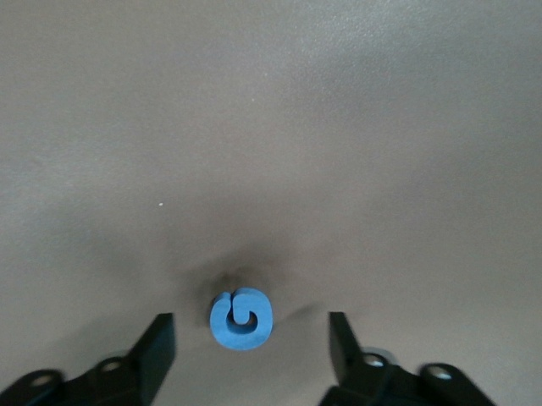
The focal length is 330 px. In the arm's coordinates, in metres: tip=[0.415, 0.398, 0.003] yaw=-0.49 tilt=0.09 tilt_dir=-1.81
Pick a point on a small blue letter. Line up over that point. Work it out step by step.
Small blue letter: pixel (241, 320)
Going straight down, the gripper lands at: (251, 323)
Error right in the image ≈ -0.005 m
Error up in the image ≈ 0.003 m
Image right, in the arm's axes = (cos(yaw), sin(yaw)) = (cos(-0.49), sin(-0.49)) = (0.882, -0.471)
Image up, in the arm's axes = (-sin(yaw), cos(yaw)) = (0.471, 0.882)
Move = error right × image right + error up × image up = -0.005 × (0.882, -0.471) + 0.003 × (0.471, 0.882) = (-0.003, 0.005) m
Target = tip + move = (0.415, 0.398) + (-0.003, 0.005) = (0.412, 0.403) m
Length of the move = √((-0.003)² + 0.005²) = 0.006 m
Lined up to begin with (within 0.02 m)? 0.006 < 0.02, so yes
